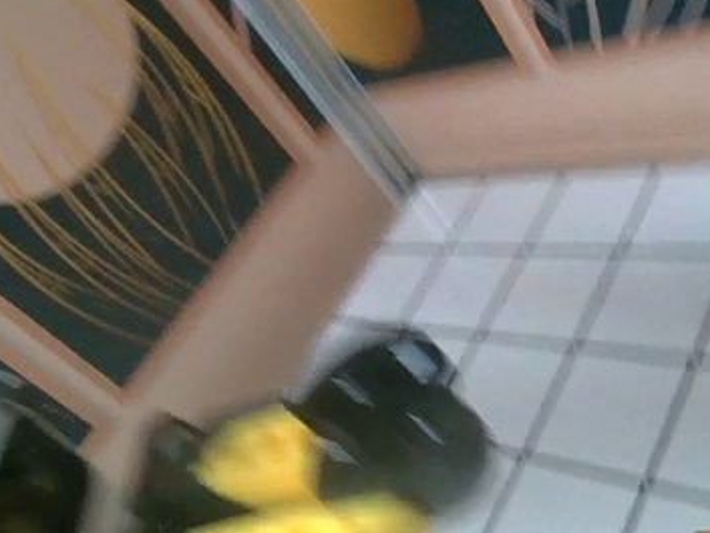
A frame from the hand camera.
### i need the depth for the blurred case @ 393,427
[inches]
About 7.9 inches

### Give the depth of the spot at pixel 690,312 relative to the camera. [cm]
About 57.3 centimetres

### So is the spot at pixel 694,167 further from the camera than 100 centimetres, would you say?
No

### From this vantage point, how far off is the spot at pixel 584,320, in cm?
About 63.2 centimetres

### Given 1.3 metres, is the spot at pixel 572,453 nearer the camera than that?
Yes

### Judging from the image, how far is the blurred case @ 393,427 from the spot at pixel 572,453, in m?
About 0.393 metres

